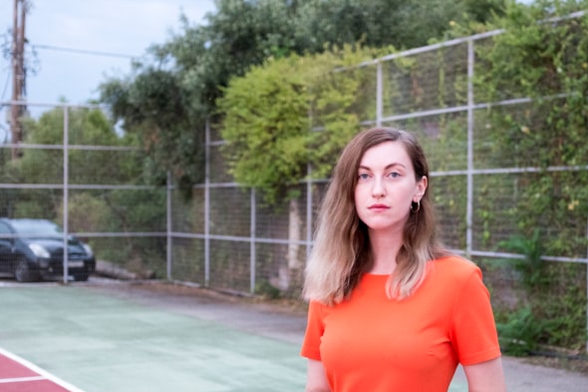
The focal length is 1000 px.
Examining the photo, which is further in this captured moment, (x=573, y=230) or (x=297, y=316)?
(x=297, y=316)

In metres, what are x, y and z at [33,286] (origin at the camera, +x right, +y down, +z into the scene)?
(-5.49, 1.92, 21.40)

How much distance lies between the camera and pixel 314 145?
16693 mm

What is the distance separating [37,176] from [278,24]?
6.64m

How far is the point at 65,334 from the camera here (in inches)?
543

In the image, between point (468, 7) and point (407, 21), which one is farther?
point (468, 7)

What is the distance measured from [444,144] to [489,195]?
1183 millimetres

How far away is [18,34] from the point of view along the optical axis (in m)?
37.7

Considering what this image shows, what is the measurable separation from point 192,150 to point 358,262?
60.3 ft

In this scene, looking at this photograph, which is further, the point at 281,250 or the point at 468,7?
the point at 468,7

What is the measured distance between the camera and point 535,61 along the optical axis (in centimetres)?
1163

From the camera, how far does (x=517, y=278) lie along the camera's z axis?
11930 mm

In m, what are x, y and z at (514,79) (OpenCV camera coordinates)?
(2.63, -1.39, 11.82)

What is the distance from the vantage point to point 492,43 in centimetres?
1225

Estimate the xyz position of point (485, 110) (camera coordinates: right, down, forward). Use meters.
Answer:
(2.41, -1.08, 12.44)

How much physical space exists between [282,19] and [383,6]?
6.61 ft

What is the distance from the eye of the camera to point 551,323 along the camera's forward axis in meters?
11.4

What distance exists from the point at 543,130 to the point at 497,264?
1795 millimetres

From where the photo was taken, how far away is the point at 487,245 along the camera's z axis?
12.4m

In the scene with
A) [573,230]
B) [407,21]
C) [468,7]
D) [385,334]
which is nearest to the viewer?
[385,334]

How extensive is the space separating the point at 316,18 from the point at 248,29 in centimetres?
136

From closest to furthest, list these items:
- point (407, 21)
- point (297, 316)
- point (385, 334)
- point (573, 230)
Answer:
point (385, 334) < point (573, 230) < point (297, 316) < point (407, 21)

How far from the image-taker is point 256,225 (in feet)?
61.8
